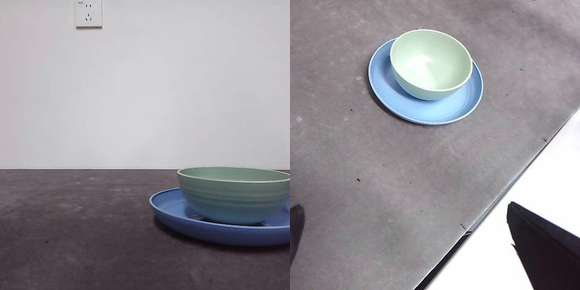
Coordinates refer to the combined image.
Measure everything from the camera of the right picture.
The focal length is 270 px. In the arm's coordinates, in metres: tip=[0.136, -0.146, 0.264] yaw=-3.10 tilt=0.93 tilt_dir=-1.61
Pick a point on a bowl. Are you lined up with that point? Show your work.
Bowl: pixel (430, 63)
Where the gripper would land if it went straight down: (386, 281)
Gap right in the picture ≈ 0.067 m
Gap up in the picture ≈ 0.364 m
Picture right, in the arm's axes = (cos(yaw), sin(yaw)) = (cos(-3.10), sin(-3.10)) = (-0.999, -0.042)
Picture up, in the arm's axes = (-sin(yaw), cos(yaw)) = (0.042, -0.999)
Move = gap right × picture right + gap up × picture up = 0.067 × (-0.999, -0.042) + 0.364 × (0.042, -0.999) = (-0.052, -0.366) m
New position = tip + move = (0.136, -0.146) + (-0.052, -0.366) = (0.084, -0.512) m
Length of the move = √((-0.052)² + (-0.366)²) = 0.370 m
Lined up (within 0.02 m)? 0.370 ≥ 0.02, so no
